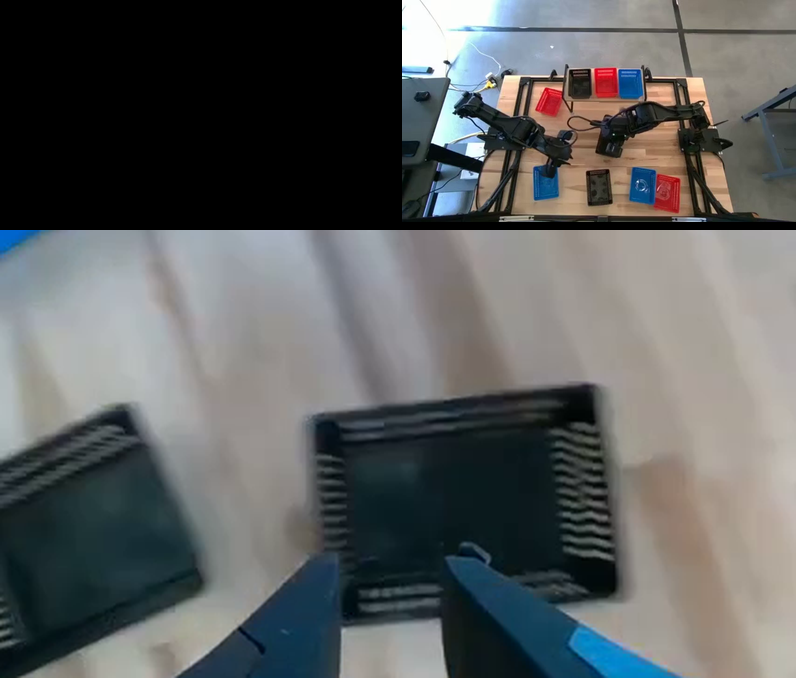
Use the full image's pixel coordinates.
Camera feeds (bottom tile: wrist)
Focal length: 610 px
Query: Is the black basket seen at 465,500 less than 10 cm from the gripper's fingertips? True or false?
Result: False
